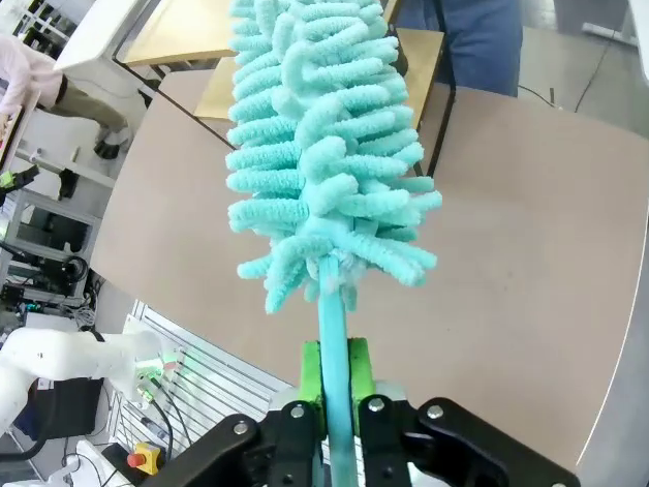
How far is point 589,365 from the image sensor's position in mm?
439

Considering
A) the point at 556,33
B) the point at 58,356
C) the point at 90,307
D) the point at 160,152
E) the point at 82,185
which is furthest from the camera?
the point at 82,185

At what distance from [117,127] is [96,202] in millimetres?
582

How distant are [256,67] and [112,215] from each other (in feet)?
3.114

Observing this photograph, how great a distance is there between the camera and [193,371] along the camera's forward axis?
33.88 inches

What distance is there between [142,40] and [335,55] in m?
0.491

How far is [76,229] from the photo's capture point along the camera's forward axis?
2.079 m

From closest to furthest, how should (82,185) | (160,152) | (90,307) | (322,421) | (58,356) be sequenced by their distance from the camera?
(322,421) < (58,356) < (160,152) < (90,307) < (82,185)

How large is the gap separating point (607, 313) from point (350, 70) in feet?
1.835

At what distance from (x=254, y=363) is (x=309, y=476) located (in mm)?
603

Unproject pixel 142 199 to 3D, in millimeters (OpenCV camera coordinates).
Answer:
(-460, -114, 861)

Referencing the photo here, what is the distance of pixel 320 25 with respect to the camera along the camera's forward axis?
114mm

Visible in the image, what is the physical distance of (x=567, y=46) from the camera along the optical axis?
1.325 metres

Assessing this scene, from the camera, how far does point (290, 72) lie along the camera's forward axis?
113 millimetres

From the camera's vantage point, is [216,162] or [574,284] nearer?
[574,284]

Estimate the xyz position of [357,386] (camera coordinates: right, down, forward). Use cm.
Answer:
(1.0, 4.6, 11.3)

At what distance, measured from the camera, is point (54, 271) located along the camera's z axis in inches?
76.91

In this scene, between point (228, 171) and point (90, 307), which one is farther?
point (90, 307)

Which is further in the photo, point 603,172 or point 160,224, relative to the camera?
point 160,224

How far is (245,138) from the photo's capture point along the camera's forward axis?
127 millimetres

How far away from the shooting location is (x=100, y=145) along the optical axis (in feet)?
8.503

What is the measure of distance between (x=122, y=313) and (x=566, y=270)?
92.73 inches

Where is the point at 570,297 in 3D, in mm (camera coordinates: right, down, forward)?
(373, 79, 474)
